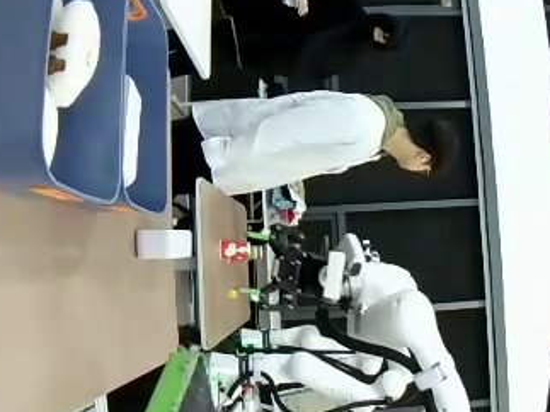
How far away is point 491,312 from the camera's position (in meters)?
4.118

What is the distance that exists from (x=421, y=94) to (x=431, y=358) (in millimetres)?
3606

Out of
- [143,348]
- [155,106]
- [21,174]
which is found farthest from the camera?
[143,348]

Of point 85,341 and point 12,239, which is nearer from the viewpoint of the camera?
point 12,239

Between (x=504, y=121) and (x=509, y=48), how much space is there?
1.746 feet

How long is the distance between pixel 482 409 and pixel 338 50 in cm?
274.2

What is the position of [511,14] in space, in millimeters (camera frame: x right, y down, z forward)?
(1642, -1368, 3991)

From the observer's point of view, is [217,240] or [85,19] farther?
[217,240]

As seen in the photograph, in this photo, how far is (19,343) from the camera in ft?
1.876

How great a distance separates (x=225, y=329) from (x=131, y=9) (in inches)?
62.47

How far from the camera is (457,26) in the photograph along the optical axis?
430.4cm

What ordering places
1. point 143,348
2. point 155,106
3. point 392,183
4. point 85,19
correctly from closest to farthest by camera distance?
point 85,19 < point 155,106 < point 143,348 < point 392,183

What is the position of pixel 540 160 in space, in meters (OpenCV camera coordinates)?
(1.798, -0.308, 3.918)

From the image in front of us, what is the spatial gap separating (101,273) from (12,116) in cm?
39.3

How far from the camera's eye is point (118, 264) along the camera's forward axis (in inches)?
34.97

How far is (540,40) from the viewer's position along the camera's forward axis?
394.0 cm

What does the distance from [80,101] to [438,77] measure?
4002 millimetres

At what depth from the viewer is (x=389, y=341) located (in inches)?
42.15

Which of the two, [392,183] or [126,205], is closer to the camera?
[126,205]

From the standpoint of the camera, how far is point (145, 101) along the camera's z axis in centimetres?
86.6

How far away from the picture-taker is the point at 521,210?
3.933 metres

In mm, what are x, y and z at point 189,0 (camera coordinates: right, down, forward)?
(-220, -498, 1456)

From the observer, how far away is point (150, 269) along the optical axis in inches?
41.52
